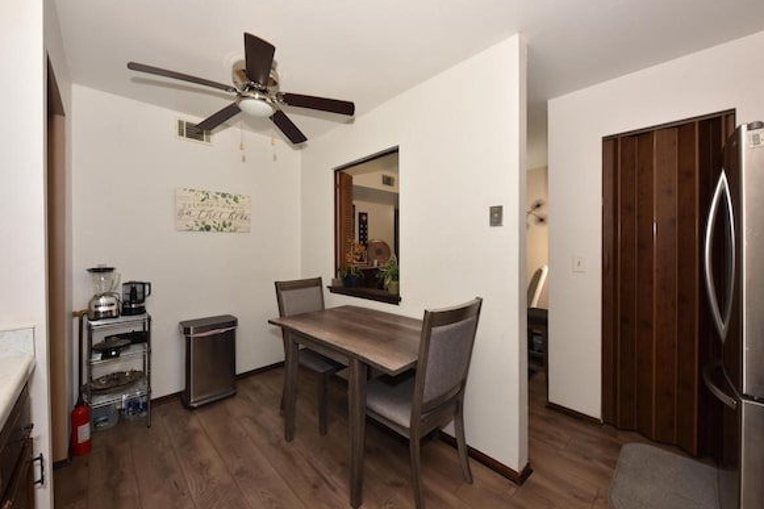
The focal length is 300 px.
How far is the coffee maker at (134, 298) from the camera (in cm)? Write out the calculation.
Edges: (135, 280), (135, 315)
Real span: about 27.1 cm
Span in the image = 315 - 280 = 35 px
Depth = focal length * real span / span in the image = 300 * 27.1 / 35 = 232.3 cm
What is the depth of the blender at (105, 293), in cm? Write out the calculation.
Edges: (102, 265), (103, 319)
Real span: about 39.7 cm
Span in the image = sqrt((103 - 102)^2 + (319 - 265)^2) = 54 px
Depth = focal length * real span / span in the image = 300 * 39.7 / 54 = 220.6 cm
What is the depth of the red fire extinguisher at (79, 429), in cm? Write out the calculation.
Edges: (81, 403), (80, 455)
Real span: about 34.0 cm
Span in the image = sqrt((81 - 80)^2 + (455 - 403)^2) = 52 px
Depth = focal length * real span / span in the image = 300 * 34.0 / 52 = 196.2 cm
